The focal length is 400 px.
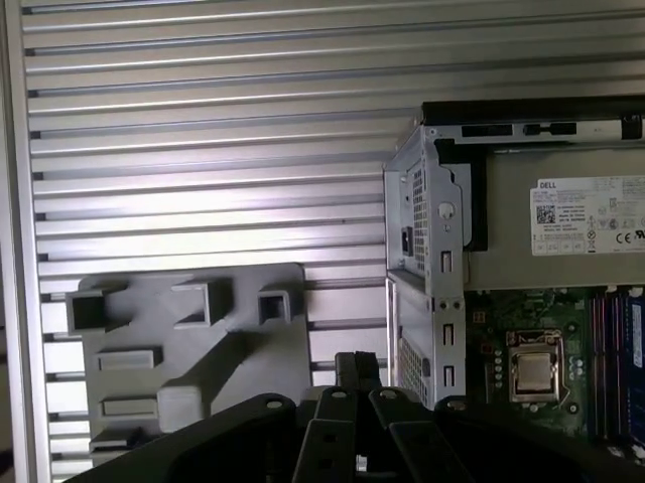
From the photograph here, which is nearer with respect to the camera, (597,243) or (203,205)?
(597,243)

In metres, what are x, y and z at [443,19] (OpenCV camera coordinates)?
(0.112, -0.210, 0.365)

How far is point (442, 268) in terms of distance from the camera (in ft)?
0.677

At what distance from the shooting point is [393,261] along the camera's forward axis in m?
0.364

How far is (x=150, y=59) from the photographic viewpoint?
377 millimetres

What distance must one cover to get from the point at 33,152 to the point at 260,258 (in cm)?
24.6

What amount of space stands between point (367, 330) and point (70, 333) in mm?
264

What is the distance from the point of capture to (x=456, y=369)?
20.7cm

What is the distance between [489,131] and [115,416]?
1.294 ft

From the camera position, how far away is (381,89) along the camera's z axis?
1.214ft

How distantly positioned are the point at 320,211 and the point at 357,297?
88mm

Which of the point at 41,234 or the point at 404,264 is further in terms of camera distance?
the point at 41,234

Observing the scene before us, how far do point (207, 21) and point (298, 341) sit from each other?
0.315m

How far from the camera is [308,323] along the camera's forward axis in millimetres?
382

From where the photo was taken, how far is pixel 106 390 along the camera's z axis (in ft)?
1.246

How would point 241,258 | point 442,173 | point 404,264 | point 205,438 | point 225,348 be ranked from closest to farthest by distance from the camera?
1. point 205,438
2. point 442,173
3. point 225,348
4. point 404,264
5. point 241,258

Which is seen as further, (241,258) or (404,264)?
(241,258)

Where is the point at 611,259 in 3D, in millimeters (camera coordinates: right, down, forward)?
(160, 7, 219)

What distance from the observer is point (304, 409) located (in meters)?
0.118

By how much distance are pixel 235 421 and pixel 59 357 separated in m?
0.378

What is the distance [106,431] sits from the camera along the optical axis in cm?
37.7

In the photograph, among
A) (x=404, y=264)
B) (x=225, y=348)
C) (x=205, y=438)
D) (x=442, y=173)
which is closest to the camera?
(x=205, y=438)

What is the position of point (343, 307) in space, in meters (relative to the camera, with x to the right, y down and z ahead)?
(0.019, 0.059, 0.379)
